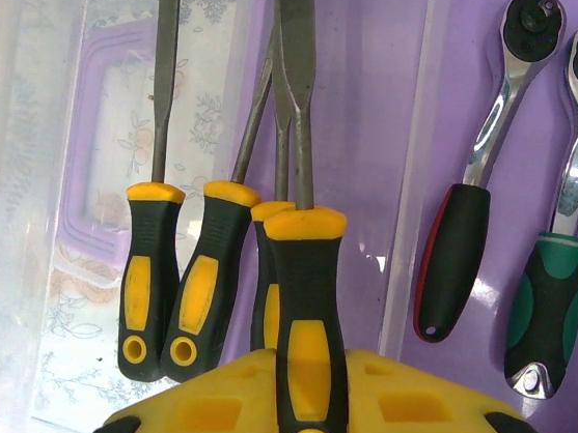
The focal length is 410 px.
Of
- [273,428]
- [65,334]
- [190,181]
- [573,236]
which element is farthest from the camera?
[65,334]

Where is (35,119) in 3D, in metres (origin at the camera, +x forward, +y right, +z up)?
(0.246, -0.151, 0.058)

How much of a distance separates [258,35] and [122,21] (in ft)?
0.272

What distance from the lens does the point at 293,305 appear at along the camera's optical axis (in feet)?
0.271

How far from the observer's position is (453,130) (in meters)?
0.178

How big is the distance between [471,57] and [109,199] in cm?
19.8

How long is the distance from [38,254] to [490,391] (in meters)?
0.252

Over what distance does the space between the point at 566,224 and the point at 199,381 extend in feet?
0.504

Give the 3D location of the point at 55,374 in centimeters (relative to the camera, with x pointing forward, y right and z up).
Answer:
(23.9, -13.6, -9.2)

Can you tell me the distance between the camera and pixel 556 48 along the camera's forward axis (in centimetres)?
15.4

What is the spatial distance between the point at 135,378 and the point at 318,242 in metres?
0.080

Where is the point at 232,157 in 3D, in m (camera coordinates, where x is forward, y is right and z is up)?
(0.209, -0.028, 0.030)

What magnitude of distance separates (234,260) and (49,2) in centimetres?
22.8

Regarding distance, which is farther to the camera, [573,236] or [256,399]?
[573,236]

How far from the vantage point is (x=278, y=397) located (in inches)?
3.18

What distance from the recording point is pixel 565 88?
16.0 cm

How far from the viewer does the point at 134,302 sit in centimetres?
12.2

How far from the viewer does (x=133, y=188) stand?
0.126 meters

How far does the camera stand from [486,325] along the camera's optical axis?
0.567 feet

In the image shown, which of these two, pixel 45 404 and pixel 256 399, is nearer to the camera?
pixel 256 399

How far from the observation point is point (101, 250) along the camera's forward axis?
0.755ft

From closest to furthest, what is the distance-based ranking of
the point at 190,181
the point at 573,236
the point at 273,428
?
1. the point at 273,428
2. the point at 573,236
3. the point at 190,181
